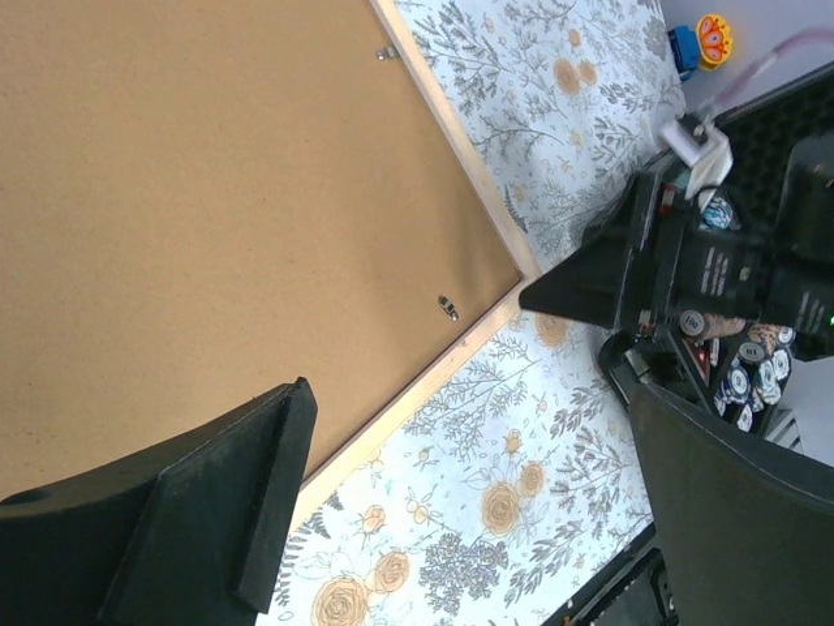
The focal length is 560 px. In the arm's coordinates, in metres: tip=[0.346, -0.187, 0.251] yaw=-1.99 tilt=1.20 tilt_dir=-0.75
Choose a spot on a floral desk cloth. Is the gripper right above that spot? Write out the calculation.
Floral desk cloth: at (493, 505)
Going straight down, the gripper lands at: (218, 415)
Offset right in the image ≈ 0.216 m
Offset up in the image ≈ -0.066 m
Image right, in the arm's axes = (cos(yaw), sin(yaw)) = (cos(-1.99), sin(-1.99)) = (-0.407, -0.913)
Image up, in the arm's axes = (-sin(yaw), cos(yaw)) = (0.913, -0.407)
Move = offset right * image right + offset up * image up = 0.216 * (-0.407, -0.913) + (-0.066) * (0.913, -0.407) = (-0.148, -0.170) m
Target = tip + move = (0.346, -0.187) + (-0.148, -0.170) = (0.198, -0.357) m
Length of the move = sqrt((-0.148)^2 + (-0.170)^2) = 0.225 m
Lined up (within 0.02 m)? 0.225 >= 0.02, so no
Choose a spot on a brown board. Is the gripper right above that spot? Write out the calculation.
Brown board: at (209, 224)
Going straight down, the gripper lands at: (218, 415)
Offset right in the image ≈ -0.017 m
Offset up in the image ≈ 0.114 m
Image right, in the arm's axes = (cos(yaw), sin(yaw)) = (cos(-1.99), sin(-1.99)) = (-0.407, -0.913)
Image up, in the arm's axes = (-sin(yaw), cos(yaw)) = (0.913, -0.407)
Move = offset right * image right + offset up * image up = -0.017 * (-0.407, -0.913) + 0.114 * (0.913, -0.407) = (0.111, -0.031) m
Target = tip + move = (0.346, -0.187) + (0.111, -0.031) = (0.457, -0.218) m
Length of the move = sqrt(0.111^2 + (-0.031)^2) = 0.115 m
Lined up (within 0.02 m)? 0.115 >= 0.02, so no
